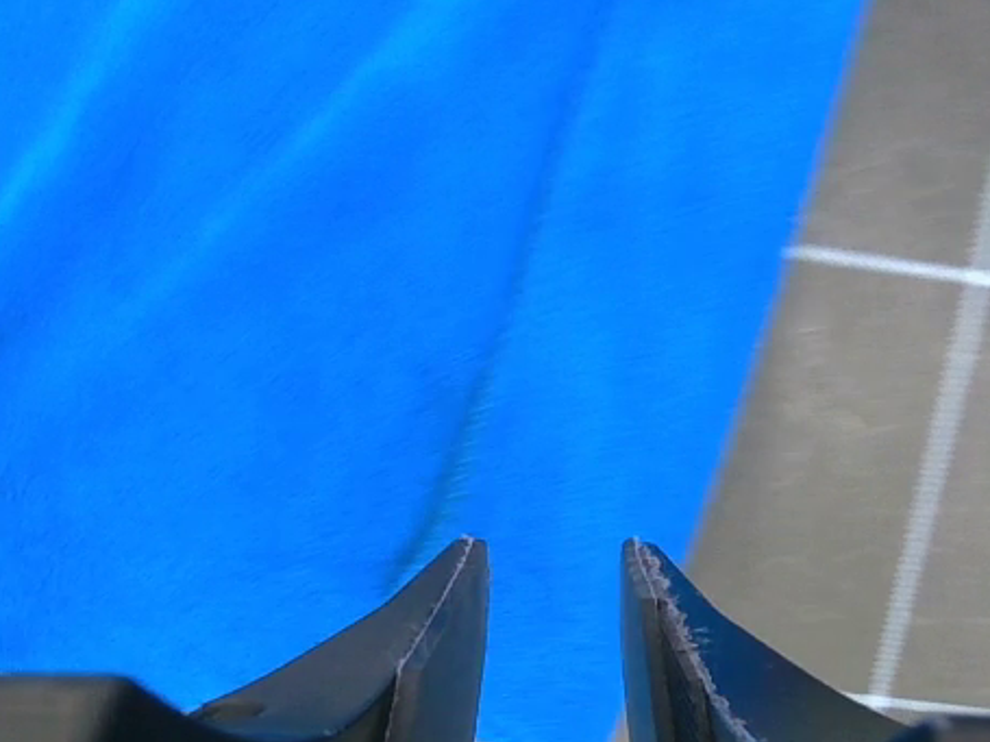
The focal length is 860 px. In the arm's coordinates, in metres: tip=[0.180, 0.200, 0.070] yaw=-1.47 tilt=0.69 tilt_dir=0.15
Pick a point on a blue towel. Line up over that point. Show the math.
Blue towel: pixel (294, 266)
Spot straight below the gripper: (563, 499)
Gap right in the picture ≈ -0.062 m
Gap up in the picture ≈ 0.054 m
Picture right, in the arm's axes = (cos(yaw), sin(yaw)) = (cos(-1.47), sin(-1.47)) = (0.101, -0.995)
Picture up, in the arm's axes = (-sin(yaw), cos(yaw)) = (0.995, 0.101)
Move = gap right * picture right + gap up * picture up = -0.062 * (0.101, -0.995) + 0.054 * (0.995, 0.101) = (0.047, 0.067) m
Goal = tip + move = (0.180, 0.200) + (0.047, 0.067) = (0.227, 0.267) m
Length of the move = sqrt(0.047^2 + 0.067^2) = 0.082 m
Lined up before the move (within 0.02 m)? 0.082 >= 0.02, so no
